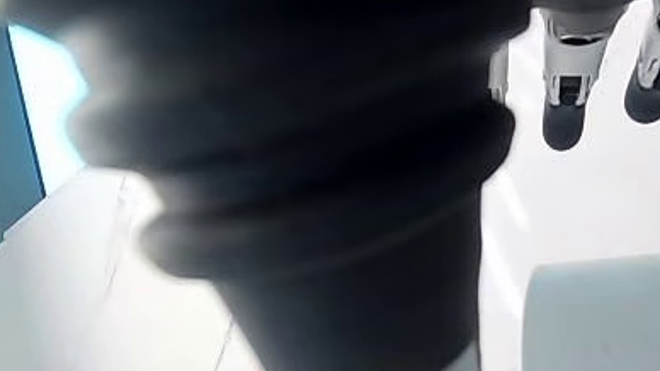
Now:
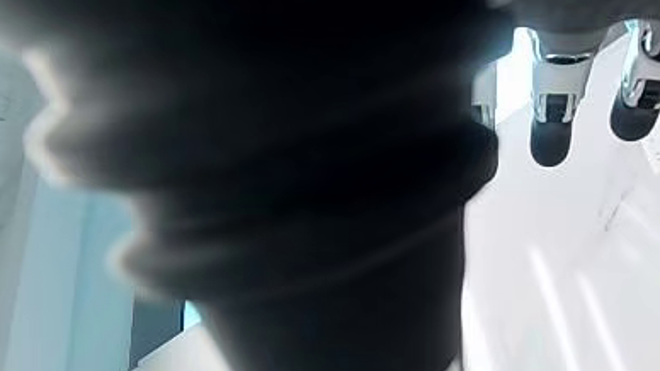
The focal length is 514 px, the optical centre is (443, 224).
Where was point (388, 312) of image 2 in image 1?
on the gripper
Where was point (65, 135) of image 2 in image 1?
on the gripper
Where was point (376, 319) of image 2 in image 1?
on the gripper
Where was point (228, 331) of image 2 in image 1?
on the gripper
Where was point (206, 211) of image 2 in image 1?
on the gripper
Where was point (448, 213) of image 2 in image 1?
on the gripper
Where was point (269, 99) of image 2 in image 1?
on the gripper
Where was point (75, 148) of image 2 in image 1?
on the gripper
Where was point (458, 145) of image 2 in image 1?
on the gripper
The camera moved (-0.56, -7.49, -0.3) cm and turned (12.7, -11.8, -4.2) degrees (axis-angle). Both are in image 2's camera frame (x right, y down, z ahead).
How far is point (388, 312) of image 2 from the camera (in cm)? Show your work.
Match in image 1: it moves with the camera, so can't triangulate
Depth by eye ≈ 5.7 cm
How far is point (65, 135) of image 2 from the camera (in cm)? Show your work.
Match in image 1: it moves with the camera, so can't triangulate
Depth by eye ≈ 5.2 cm
